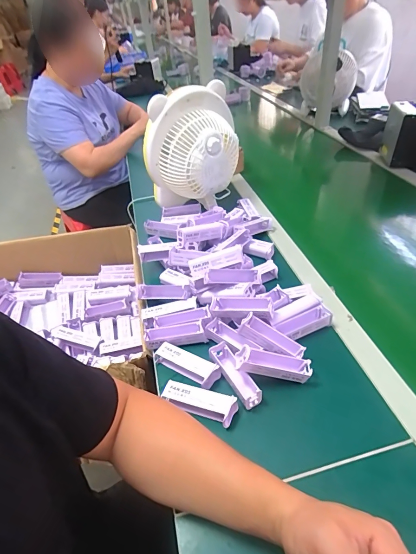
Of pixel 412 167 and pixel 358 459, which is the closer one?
pixel 358 459

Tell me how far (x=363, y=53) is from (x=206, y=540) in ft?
6.087

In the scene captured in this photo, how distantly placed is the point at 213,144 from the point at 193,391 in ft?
1.763

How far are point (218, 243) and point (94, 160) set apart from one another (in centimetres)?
75.2

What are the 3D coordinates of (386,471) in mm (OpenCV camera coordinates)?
(204, 223, 380)

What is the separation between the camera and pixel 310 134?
1.355 m

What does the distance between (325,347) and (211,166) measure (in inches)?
18.15

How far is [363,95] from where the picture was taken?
140.5 cm

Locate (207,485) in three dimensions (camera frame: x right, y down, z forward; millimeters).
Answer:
(0, 210, 334)

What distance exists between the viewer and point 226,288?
0.568 meters

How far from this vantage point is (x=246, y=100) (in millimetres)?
1713

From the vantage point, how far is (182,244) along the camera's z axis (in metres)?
0.673

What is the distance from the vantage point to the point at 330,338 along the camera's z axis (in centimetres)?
53.3

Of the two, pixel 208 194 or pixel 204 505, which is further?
pixel 208 194

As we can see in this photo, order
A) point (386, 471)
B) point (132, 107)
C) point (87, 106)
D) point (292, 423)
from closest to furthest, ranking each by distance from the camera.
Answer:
1. point (386, 471)
2. point (292, 423)
3. point (87, 106)
4. point (132, 107)

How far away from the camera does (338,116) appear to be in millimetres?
1347

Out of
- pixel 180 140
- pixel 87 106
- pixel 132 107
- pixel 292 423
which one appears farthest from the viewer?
pixel 132 107

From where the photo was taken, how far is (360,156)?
42.82 inches

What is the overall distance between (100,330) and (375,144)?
1.015 meters

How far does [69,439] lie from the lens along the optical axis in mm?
332

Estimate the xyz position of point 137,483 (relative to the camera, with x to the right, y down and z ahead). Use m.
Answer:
(-0.078, 0.228, 0.366)

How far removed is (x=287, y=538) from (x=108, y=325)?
0.578 meters

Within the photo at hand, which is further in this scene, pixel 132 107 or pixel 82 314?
pixel 132 107
